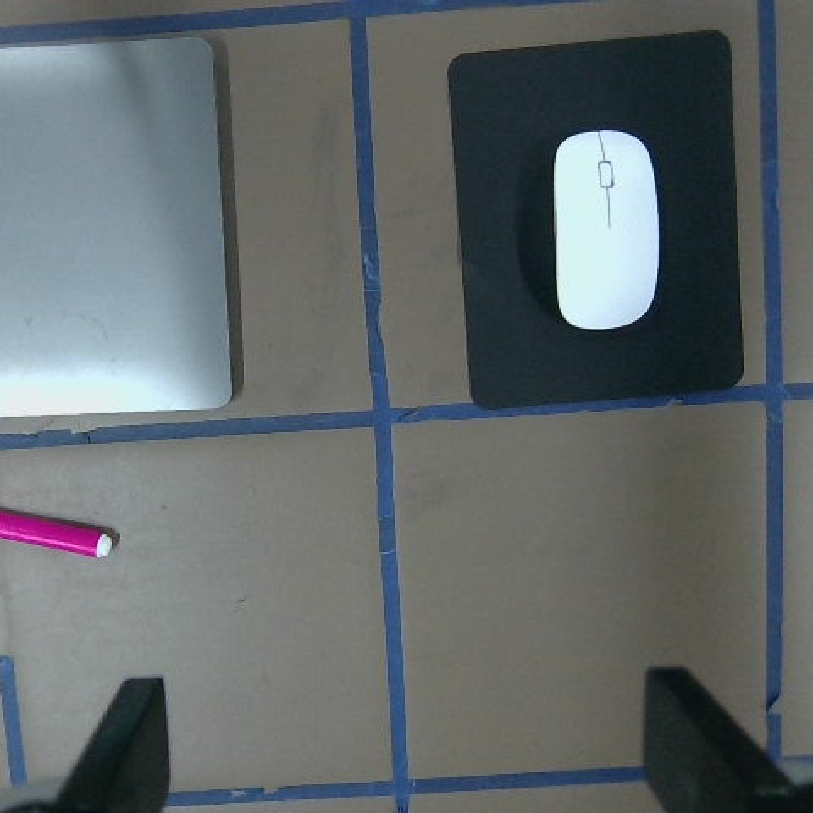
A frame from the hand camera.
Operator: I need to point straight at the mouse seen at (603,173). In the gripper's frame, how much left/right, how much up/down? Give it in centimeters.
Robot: It's 13.5 cm to the right and 16.3 cm up in the gripper's frame.
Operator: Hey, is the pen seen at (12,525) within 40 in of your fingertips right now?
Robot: Yes
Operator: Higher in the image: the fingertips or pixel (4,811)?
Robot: The fingertips are higher in the image.
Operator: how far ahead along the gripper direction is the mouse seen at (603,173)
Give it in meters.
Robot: Around 0.300 m to go.
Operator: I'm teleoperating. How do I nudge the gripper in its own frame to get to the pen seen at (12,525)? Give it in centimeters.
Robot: Using the gripper's own axes, the move from the fingertips to the pen seen at (12,525) is 21.6 cm to the left, 4.5 cm down and 32.0 cm forward.
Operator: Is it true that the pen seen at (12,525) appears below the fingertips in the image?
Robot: No.
